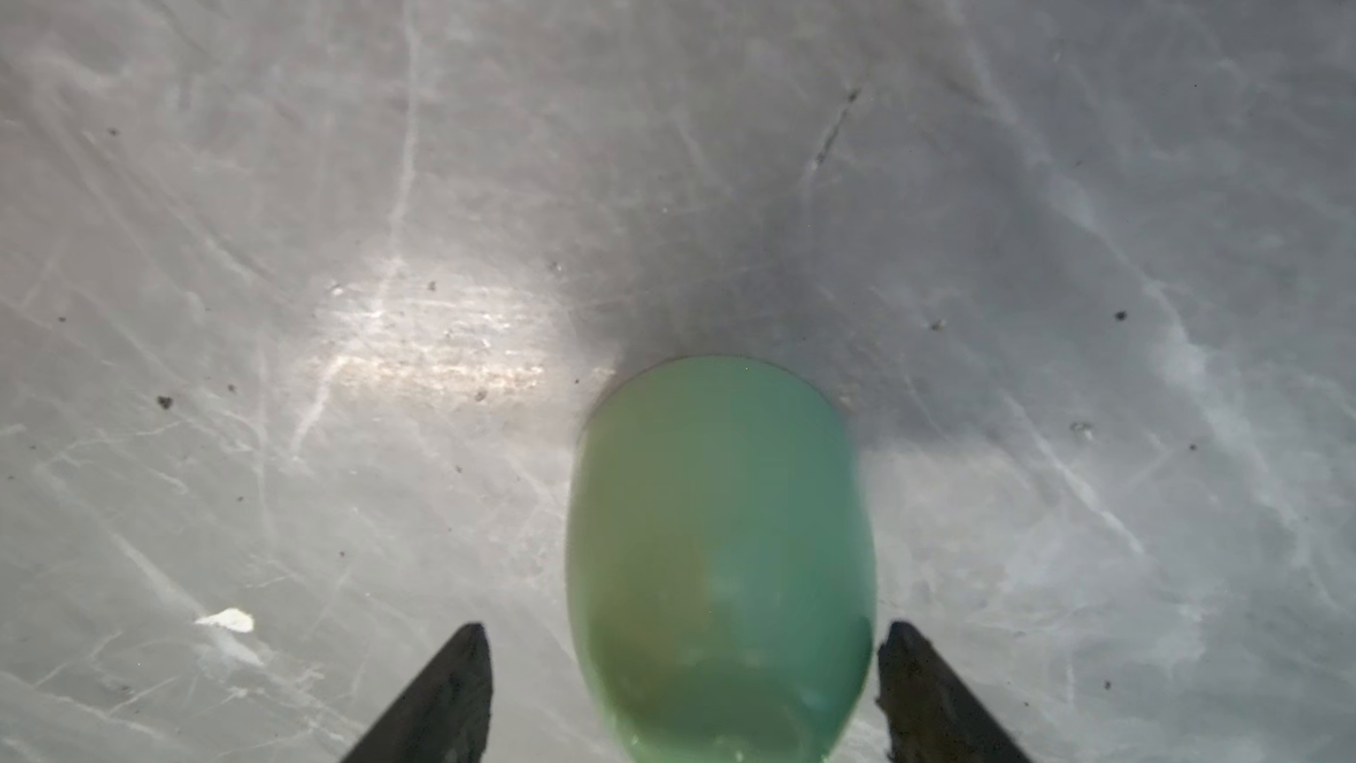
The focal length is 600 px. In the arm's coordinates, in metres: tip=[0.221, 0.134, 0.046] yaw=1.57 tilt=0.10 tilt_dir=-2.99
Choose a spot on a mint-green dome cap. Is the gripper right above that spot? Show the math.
Mint-green dome cap: pixel (722, 581)
Going straight down, the gripper lands at: (688, 658)
Error right in the picture ≈ 0.005 m
Error up in the picture ≈ 0.016 m
Picture right, in the arm's axes = (cos(yaw), sin(yaw)) = (cos(1.57), sin(1.57)) = (0.001, 1.000)
Picture up, in the arm's axes = (-sin(yaw), cos(yaw)) = (-1.000, 0.001)
Move = error right × picture right + error up × picture up = 0.005 × (0.001, 1.000) + 0.016 × (-1.000, 0.001) = (-0.016, 0.005) m
New position = tip + move = (0.221, 0.134) + (-0.016, 0.005) = (0.205, 0.139) m
Length of the move = √((-0.016)² + 0.005²) = 0.017 m
Lined up (within 0.02 m)? 0.017 < 0.02, so yes
